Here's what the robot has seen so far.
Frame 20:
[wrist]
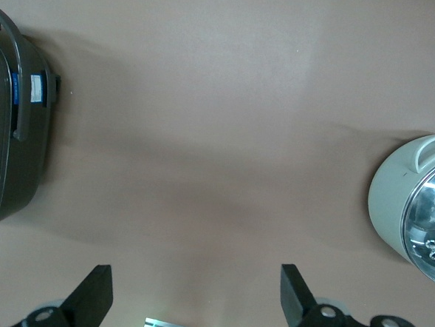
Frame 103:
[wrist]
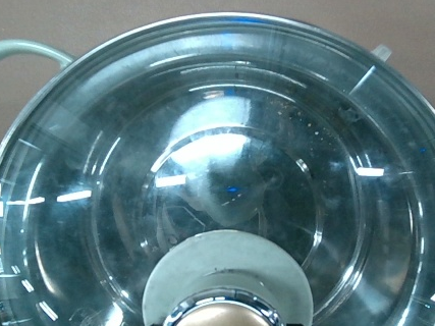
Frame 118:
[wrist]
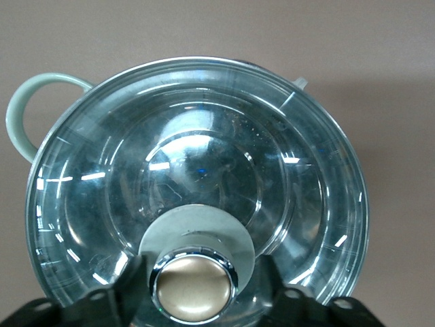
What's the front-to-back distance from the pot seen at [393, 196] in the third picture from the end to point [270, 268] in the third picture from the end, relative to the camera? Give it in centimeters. 14.7
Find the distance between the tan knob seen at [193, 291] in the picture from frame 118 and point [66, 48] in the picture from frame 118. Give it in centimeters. 28.7
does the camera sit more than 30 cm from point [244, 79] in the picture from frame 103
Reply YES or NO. NO
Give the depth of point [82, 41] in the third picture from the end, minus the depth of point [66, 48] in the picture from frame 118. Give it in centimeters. 25.2
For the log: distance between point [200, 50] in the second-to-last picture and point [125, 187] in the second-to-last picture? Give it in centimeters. 10.1
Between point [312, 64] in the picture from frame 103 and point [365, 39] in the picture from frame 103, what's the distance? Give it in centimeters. 13.9
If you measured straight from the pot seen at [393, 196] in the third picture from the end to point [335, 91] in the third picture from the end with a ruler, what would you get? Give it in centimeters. 21.4
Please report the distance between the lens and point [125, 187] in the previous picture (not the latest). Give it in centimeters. 24.4
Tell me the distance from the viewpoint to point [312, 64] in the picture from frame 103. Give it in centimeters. 18.8
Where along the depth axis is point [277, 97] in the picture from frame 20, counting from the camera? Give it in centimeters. 54.7
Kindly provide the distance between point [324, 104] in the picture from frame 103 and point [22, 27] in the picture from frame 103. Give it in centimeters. 23.3
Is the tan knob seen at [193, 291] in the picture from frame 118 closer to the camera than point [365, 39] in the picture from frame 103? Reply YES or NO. YES
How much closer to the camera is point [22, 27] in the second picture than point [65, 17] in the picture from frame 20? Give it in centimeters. 21.4
